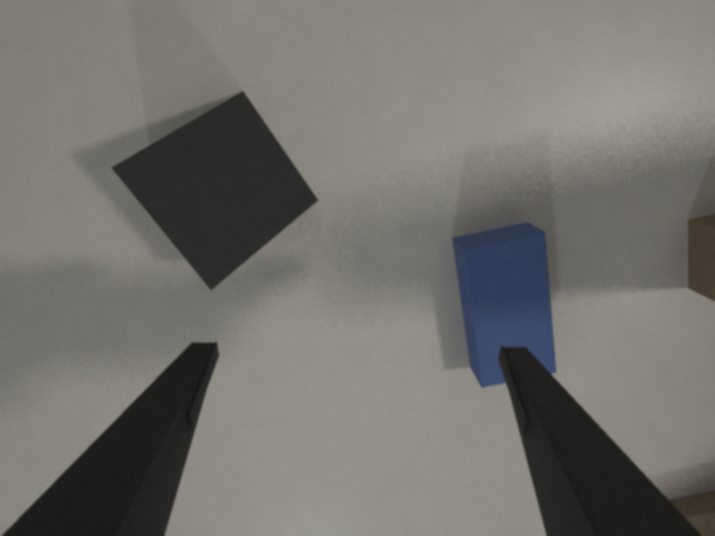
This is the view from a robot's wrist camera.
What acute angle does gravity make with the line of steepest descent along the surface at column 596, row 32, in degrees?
90 deg.
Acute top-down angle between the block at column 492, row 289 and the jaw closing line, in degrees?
78 deg.
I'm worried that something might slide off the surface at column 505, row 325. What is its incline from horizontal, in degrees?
0 deg.
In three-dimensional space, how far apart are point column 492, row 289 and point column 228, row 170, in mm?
115 mm.
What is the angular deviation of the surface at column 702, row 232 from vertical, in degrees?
0 deg.
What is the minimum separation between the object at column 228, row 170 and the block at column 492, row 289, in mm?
60 mm.
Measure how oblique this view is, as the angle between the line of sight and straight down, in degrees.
18 deg.
